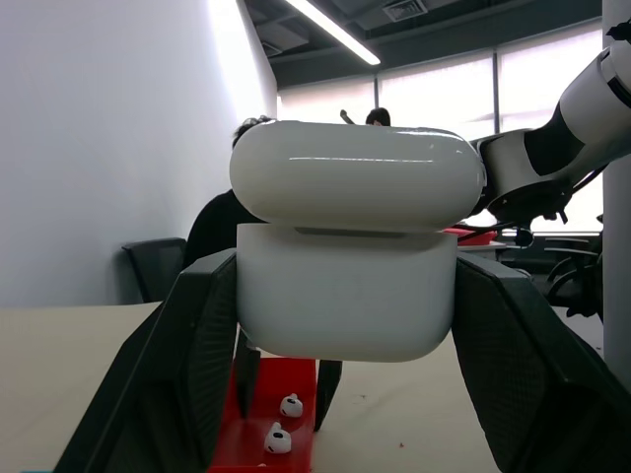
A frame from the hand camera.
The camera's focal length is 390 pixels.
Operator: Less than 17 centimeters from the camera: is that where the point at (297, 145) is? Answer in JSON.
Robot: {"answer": true}
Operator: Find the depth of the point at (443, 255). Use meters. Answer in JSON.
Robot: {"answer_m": 0.084}
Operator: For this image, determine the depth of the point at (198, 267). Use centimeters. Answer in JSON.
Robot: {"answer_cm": 8.2}
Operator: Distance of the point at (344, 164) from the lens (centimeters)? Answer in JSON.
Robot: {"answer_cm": 7.4}
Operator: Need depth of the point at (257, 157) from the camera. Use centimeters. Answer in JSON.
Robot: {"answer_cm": 7.6}
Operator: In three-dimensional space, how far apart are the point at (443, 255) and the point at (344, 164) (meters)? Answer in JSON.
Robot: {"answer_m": 0.030}
